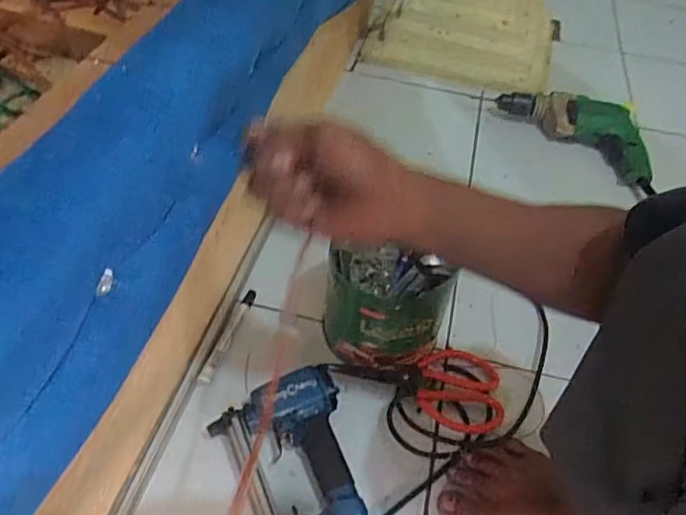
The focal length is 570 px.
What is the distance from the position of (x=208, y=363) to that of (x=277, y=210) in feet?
1.041

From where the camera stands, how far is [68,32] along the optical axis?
570 mm

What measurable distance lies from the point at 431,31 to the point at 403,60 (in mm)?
72

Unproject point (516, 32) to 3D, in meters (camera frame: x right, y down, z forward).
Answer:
(0.312, -0.405, 1.026)

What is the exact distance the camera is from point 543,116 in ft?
3.192

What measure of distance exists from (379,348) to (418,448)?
114 mm

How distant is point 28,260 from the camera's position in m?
0.386

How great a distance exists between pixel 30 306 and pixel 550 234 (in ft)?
1.189

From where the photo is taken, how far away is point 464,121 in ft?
3.343

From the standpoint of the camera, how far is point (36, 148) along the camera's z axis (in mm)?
395

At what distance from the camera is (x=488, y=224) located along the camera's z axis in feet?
1.362

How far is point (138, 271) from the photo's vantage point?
17.94 inches

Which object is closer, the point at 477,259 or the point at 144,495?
the point at 477,259

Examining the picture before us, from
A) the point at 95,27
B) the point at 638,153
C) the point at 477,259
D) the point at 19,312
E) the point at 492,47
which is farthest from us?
the point at 492,47

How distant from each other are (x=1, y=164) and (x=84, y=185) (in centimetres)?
5.6

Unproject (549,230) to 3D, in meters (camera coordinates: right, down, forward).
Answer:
(0.151, -0.020, 0.418)

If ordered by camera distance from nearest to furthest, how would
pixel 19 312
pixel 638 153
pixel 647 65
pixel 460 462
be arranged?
pixel 19 312 < pixel 460 462 < pixel 638 153 < pixel 647 65

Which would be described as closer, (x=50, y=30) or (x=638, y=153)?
(x=50, y=30)

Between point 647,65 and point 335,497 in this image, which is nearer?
point 335,497

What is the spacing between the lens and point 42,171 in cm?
40.0

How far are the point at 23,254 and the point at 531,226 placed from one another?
35.3 cm

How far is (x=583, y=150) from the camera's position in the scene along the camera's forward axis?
0.929 meters

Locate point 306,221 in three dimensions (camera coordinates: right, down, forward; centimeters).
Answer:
(-2.6, -2.6, 41.2)
